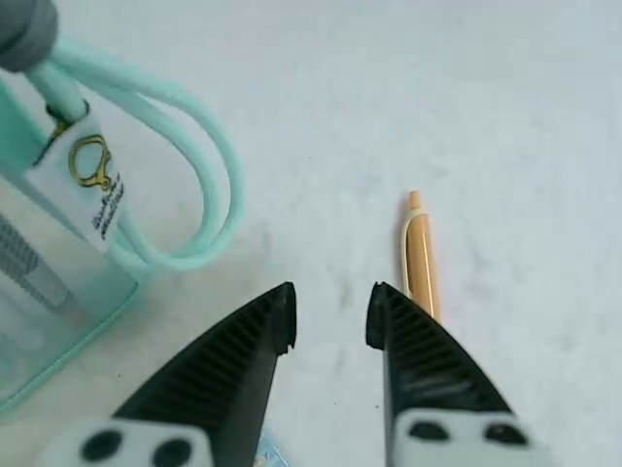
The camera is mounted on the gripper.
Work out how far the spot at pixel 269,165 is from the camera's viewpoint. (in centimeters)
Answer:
Roughly 24.1 centimeters from the viewpoint.
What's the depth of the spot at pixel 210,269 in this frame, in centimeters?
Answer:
Maybe 21.7 centimeters.
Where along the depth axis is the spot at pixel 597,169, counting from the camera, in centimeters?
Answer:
It's 25.4 centimeters away.
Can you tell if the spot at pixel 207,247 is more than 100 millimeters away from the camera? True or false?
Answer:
true
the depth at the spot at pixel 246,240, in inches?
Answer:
Depth: 8.8 inches.
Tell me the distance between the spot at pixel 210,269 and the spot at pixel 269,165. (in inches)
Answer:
I'd say 2.6 inches.
